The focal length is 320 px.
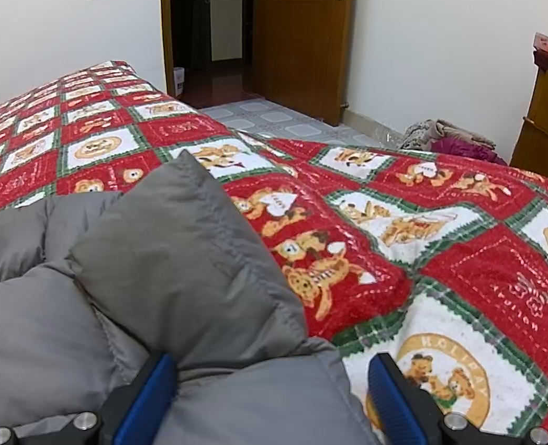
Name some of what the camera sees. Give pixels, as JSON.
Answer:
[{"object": "quilted bed", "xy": [513, 294]}]

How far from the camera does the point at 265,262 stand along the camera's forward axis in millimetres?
120

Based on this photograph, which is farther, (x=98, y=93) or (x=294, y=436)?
(x=98, y=93)

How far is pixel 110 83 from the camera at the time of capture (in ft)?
1.80

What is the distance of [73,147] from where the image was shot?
292mm

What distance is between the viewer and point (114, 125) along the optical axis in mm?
335

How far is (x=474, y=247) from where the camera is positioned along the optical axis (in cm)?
15.9

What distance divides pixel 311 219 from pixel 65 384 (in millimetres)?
155

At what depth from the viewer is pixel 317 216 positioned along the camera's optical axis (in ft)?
0.64

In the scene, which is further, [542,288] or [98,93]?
[98,93]

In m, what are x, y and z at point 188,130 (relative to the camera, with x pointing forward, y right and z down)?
(0.313, -0.086, -0.096)

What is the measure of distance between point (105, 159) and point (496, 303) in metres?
0.31

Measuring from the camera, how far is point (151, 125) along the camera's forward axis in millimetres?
325

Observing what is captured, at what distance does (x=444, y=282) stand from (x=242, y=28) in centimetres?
378.0

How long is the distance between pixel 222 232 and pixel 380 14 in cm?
174.8

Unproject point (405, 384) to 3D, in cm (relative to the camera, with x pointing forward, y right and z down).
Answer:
(8.2, 4.0, 4.7)

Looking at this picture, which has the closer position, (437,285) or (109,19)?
(437,285)

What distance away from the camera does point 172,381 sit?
0.09 metres
